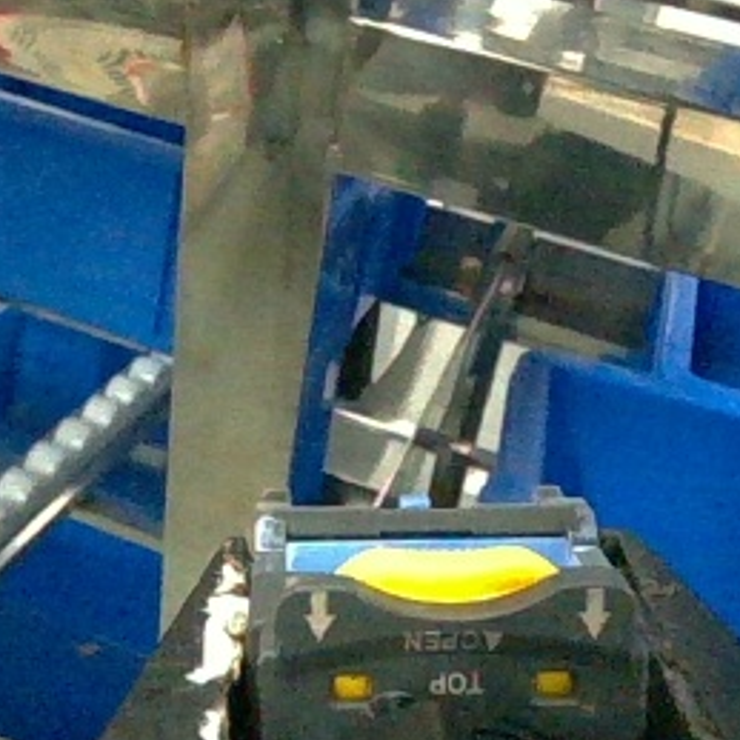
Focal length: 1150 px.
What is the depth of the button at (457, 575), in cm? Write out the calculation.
True size ≈ 1.6 cm
Opposite edges: (344, 575), (552, 575)
Size in pixels = 552 - 344 = 208 px
Depth = focal length · true size / size in pixels = 1150 · 1.6 / 208 = 8.8 cm
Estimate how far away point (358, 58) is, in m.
0.24
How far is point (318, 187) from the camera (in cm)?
26.3
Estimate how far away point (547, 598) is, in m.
0.08
